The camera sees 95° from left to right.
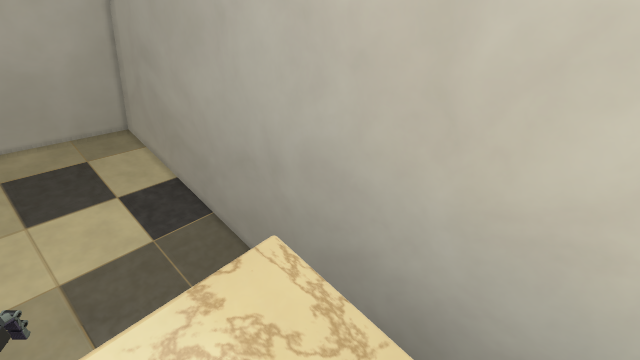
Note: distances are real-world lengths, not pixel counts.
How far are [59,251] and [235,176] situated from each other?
0.825m

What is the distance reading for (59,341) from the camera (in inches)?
41.64

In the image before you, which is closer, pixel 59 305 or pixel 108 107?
pixel 59 305

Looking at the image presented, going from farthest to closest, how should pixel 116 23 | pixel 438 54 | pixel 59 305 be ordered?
pixel 116 23 > pixel 59 305 > pixel 438 54

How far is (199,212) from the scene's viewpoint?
5.507 feet

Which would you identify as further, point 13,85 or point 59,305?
point 13,85

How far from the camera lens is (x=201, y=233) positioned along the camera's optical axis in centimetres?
157.1

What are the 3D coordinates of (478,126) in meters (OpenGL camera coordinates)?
(0.371, 0.125, -0.690)

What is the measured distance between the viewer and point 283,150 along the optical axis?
1144 millimetres

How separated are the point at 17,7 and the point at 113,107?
655 millimetres

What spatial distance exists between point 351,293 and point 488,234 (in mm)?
609

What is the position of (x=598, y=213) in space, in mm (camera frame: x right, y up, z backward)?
(572, -69, -606)

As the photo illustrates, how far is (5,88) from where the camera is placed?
150.3 cm

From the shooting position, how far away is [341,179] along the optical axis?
1009mm

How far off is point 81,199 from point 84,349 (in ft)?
2.658

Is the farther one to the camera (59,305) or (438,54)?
(59,305)

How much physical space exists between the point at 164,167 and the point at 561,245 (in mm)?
1983

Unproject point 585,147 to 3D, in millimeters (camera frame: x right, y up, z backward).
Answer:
(525, 64, -583)

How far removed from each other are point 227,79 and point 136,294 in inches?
38.67

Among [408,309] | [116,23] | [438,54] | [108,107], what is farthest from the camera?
[108,107]

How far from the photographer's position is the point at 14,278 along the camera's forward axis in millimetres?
1178

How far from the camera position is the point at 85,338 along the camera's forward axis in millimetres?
1084

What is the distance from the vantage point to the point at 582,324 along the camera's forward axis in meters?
0.695
